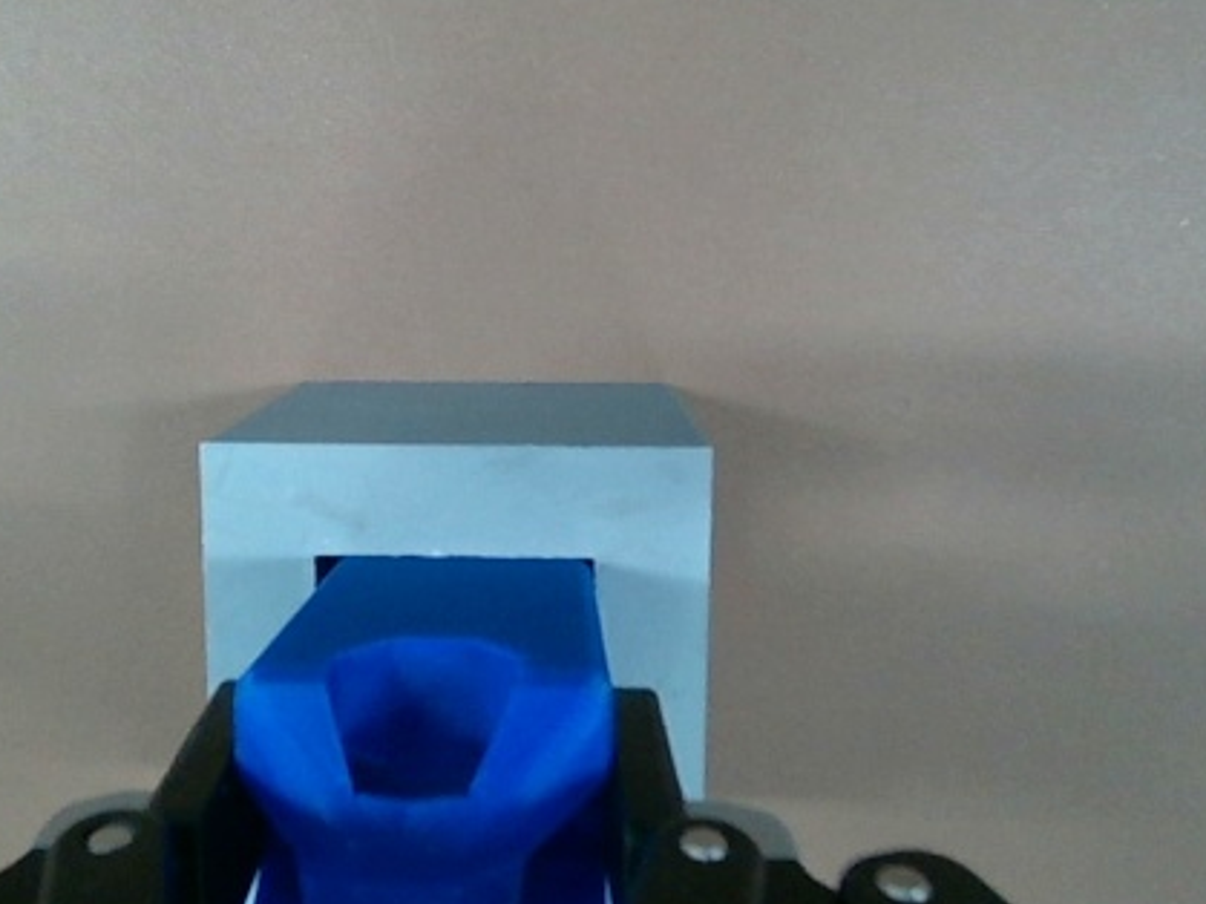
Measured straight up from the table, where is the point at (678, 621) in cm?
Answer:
7.7 centimetres.
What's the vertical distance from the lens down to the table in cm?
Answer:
26.7 centimetres.
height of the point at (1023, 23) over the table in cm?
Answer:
0.0 centimetres.
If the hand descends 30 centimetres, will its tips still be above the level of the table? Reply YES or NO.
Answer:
NO.
